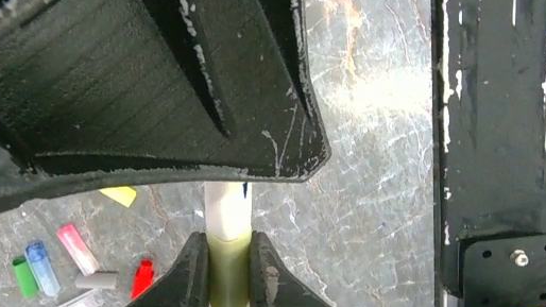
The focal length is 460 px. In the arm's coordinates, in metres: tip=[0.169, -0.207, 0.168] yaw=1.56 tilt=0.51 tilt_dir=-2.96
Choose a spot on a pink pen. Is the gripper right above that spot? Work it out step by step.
Pink pen: pixel (68, 235)
Spot straight below the gripper: (258, 121)
Offset right in the picture ≈ -0.136 m
Offset up in the picture ≈ -0.083 m
Picture right, in the arm's axes = (cos(yaw), sin(yaw)) = (cos(1.56), sin(1.56)) = (0.011, 1.000)
Picture up, in the arm's axes = (-sin(yaw), cos(yaw)) = (-1.000, 0.011)
Move = offset right × picture right + offset up × picture up = -0.136 × (0.011, 1.000) + (-0.083) × (-1.000, 0.011) = (0.082, -0.137) m
New position = tip + move = (0.169, -0.207) + (0.082, -0.137) = (0.251, -0.344) m
Length of the move = √(0.082² + (-0.137)²) = 0.160 m
Lined up (within 0.02 m)? 0.160 ≥ 0.02, so no
